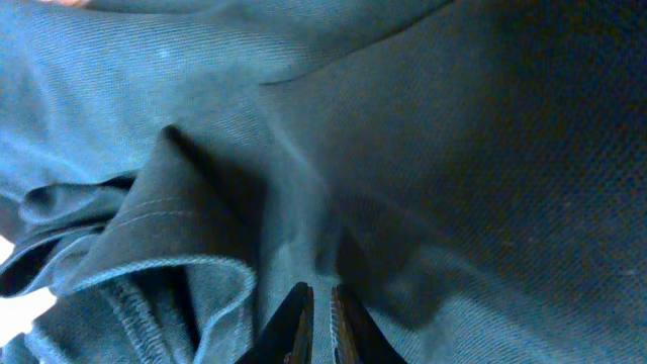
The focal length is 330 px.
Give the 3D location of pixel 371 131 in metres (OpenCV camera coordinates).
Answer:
(0.012, -0.011, 0.077)

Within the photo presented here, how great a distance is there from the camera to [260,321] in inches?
4.30

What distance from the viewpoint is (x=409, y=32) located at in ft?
0.231

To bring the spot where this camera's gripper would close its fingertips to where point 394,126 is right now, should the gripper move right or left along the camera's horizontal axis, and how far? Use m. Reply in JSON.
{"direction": "right", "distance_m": 0.017}

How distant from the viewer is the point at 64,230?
0.156 meters

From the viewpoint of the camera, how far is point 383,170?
7.8cm

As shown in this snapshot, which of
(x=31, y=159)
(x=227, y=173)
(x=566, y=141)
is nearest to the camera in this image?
(x=566, y=141)

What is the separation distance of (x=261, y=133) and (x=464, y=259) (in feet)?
0.210

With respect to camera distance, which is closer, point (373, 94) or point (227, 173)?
point (373, 94)

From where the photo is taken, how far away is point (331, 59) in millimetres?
82

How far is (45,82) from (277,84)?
0.093 meters

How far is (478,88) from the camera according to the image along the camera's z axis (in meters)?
0.065

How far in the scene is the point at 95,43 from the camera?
102 mm

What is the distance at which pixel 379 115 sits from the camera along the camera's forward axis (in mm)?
76

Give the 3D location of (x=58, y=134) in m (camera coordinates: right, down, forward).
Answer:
(-0.103, -0.018, 0.127)

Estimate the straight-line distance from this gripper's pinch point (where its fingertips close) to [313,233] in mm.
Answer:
20

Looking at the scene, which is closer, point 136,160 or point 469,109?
point 469,109

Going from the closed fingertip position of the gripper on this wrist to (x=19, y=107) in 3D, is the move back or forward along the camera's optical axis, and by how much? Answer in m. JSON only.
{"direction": "forward", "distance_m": 0.036}

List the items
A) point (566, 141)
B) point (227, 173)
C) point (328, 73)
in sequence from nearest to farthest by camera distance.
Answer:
point (566, 141)
point (328, 73)
point (227, 173)

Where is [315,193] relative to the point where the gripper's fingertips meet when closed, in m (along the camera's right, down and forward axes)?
(-0.001, -0.031, -0.003)

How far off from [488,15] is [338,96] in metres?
0.035

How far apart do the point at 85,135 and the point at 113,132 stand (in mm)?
15

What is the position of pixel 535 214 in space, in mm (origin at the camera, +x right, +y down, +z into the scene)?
(42, 7, 64)

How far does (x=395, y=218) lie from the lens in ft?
0.260

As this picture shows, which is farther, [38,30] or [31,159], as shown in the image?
[31,159]

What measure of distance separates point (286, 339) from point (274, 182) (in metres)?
0.051
